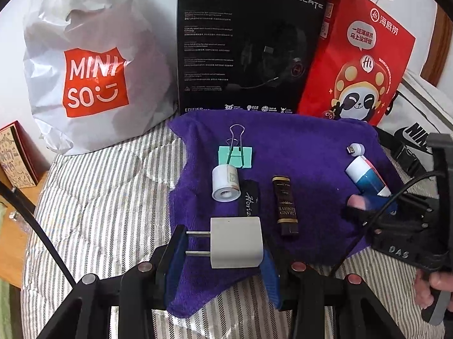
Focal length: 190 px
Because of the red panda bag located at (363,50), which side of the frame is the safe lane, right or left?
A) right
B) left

B

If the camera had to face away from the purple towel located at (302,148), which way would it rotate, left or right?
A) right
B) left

B

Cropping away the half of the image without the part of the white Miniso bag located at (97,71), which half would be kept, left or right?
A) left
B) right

A

